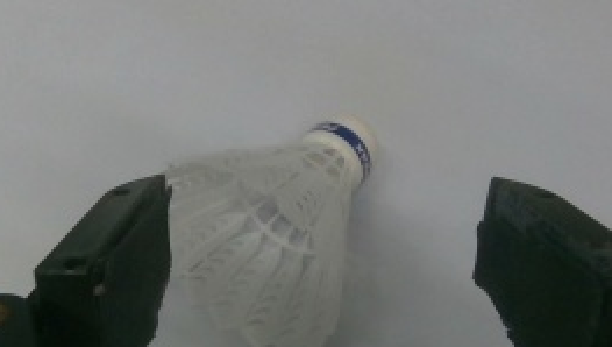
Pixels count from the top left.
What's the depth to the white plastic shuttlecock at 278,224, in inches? 7
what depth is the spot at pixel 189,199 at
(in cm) 17
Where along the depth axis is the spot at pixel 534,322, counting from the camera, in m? 0.09
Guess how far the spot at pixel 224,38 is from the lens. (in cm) 22
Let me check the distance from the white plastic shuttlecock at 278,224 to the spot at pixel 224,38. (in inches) 4
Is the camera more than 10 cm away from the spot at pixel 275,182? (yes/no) yes
